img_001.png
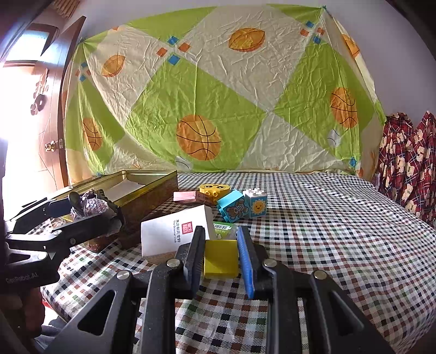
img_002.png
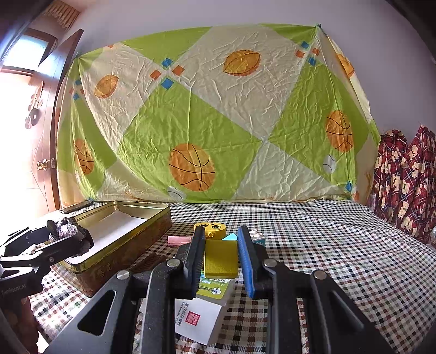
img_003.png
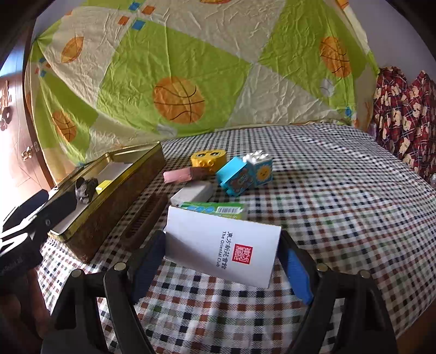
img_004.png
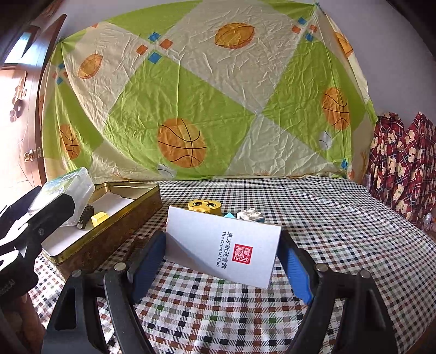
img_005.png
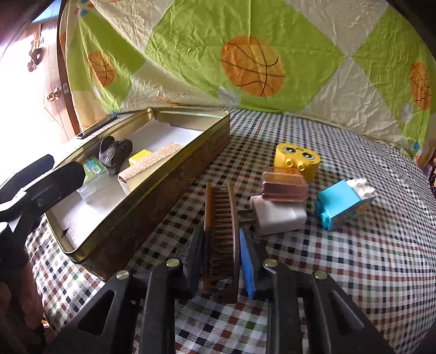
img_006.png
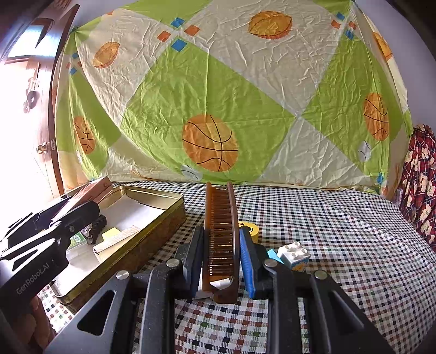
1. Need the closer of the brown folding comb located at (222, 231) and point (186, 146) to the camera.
the brown folding comb located at (222, 231)
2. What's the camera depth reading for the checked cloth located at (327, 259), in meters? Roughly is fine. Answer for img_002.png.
0.22 metres
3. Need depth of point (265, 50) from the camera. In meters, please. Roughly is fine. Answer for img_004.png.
0.40 metres
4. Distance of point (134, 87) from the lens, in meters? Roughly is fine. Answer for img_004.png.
0.43 metres
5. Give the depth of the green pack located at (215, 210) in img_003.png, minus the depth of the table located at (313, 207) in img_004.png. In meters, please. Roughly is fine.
-0.16 metres
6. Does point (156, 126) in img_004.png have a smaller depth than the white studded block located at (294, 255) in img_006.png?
no
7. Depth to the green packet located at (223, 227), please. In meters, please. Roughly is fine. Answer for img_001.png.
0.19 metres
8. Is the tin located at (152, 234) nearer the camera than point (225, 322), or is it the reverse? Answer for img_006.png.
point (225, 322)
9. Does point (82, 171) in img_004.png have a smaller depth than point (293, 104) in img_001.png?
yes
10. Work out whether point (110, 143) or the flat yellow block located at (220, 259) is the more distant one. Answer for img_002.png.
point (110, 143)
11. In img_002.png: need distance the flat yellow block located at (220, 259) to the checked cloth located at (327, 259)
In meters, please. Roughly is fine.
0.21 metres
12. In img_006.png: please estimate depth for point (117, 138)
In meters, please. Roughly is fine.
0.49 metres
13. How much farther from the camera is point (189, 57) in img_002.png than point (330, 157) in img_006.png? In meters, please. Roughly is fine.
0.07 metres
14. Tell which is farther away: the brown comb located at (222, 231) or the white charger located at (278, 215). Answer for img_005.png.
the white charger
